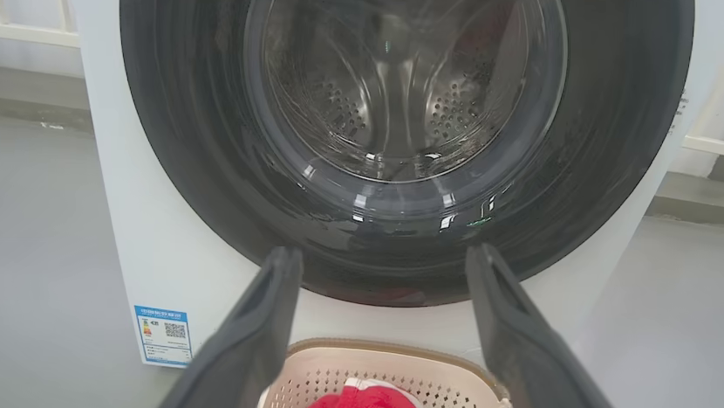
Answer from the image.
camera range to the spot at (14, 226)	925 millimetres
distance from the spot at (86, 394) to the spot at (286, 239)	414 millimetres
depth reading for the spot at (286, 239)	470 millimetres
